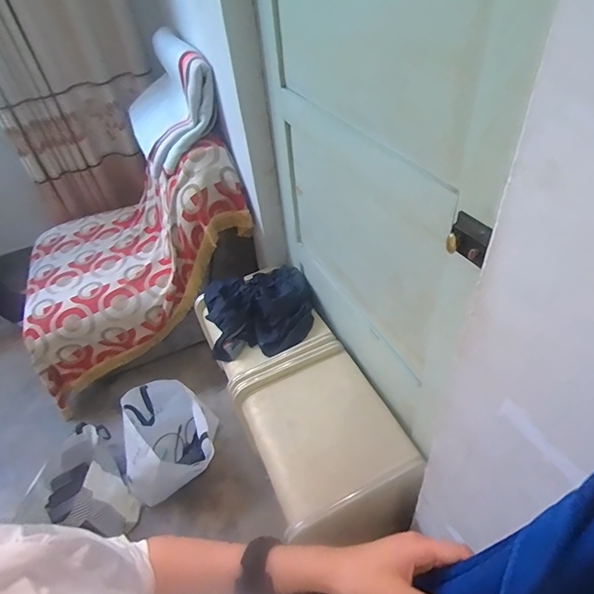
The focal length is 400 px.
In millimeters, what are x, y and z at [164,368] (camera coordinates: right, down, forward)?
(-599, 325, 1798)

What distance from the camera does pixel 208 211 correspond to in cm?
151.0

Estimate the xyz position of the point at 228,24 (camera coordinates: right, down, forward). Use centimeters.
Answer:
(-18.1, -71.8, 104.6)

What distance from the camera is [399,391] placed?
1.05 m

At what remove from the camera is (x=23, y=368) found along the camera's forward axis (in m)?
1.77

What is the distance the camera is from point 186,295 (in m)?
1.65

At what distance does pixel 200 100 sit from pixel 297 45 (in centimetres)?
54.7

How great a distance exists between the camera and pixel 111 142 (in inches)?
81.15

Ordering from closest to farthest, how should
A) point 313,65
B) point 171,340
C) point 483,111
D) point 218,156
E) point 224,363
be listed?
point 483,111
point 313,65
point 224,363
point 218,156
point 171,340

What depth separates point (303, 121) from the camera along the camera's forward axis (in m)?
1.10

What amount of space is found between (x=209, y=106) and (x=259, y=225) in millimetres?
458

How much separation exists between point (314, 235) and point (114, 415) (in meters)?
1.11

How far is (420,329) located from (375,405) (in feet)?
1.14

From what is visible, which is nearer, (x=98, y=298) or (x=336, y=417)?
(x=336, y=417)

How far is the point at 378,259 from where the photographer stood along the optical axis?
3.372 feet

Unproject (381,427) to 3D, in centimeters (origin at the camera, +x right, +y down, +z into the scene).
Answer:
(22.4, 34.6, 105.3)

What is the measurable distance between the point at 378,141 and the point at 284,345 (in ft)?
2.34

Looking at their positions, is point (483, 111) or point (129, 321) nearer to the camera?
point (483, 111)

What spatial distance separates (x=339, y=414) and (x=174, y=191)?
98.3 cm

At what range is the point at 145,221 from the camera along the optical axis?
1.92m

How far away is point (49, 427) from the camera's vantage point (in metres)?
1.61

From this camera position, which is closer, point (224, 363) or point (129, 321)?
point (224, 363)

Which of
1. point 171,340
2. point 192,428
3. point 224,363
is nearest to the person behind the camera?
point 224,363
